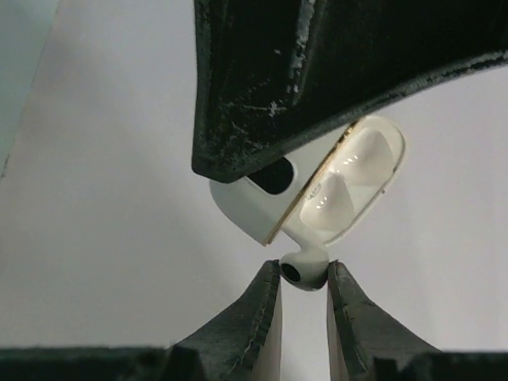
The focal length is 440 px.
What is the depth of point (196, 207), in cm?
60.3
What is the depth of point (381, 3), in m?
0.087
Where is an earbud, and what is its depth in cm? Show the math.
Location: (304, 265)
Endpoints: (301, 289), (307, 228)
Apparent size = sqrt((307 - 301)^2 + (289 - 228)^2) = 61 px
True size: about 2.0 cm
Distance = focal length * true size / apparent size = 440 * 2.0 / 61 = 14.4 cm
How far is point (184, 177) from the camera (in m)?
0.599
